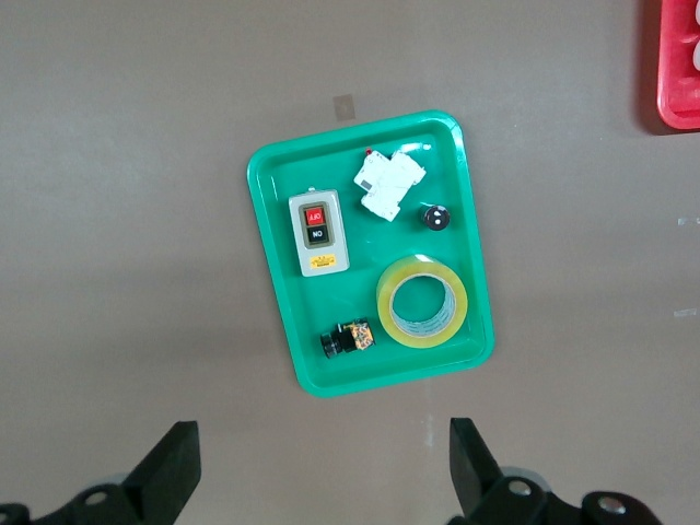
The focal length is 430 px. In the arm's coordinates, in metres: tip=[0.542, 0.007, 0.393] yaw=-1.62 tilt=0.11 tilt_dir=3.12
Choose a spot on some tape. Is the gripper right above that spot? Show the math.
Tape: at (417, 334)
Spot straight below the gripper: (343, 261)
Error right in the image ≈ 0.091 m
Error up in the image ≈ -0.097 m
Image right, in the arm's axes = (cos(yaw), sin(yaw)) = (cos(-1.62), sin(-1.62)) = (-0.049, -0.999)
Image up, in the arm's axes = (-sin(yaw), cos(yaw)) = (0.999, -0.049)
Move = error right × image right + error up × image up = 0.091 × (-0.049, -0.999) + (-0.097) × (0.999, -0.049) = (-0.101, -0.086) m
New position = tip + move = (0.542, 0.007) + (-0.101, -0.086) = (0.441, -0.079) m
Distance to move = √((-0.101)² + (-0.086)²) = 0.133 m
Lined up (within 0.02 m)? 0.133 ≥ 0.02, so no
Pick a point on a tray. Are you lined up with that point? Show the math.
Tray: at (324, 161)
Spot straight below the gripper: (343, 261)
Error right in the image ≈ -0.024 m
Error up in the image ≈ 0.119 m
Image right, in the arm's axes = (cos(yaw), sin(yaw)) = (cos(-1.62), sin(-1.62)) = (-0.049, -0.999)
Image up, in the arm's axes = (-sin(yaw), cos(yaw)) = (0.999, -0.049)
Move = error right × image right + error up × image up = -0.024 × (-0.049, -0.999) + 0.119 × (0.999, -0.049) = (0.120, 0.018) m
New position = tip + move = (0.542, 0.007) + (0.120, 0.018) = (0.662, 0.025) m
Distance to move = √(0.120² + 0.018²) = 0.121 m
Lined up (within 0.02 m)? 0.121 ≥ 0.02, so no
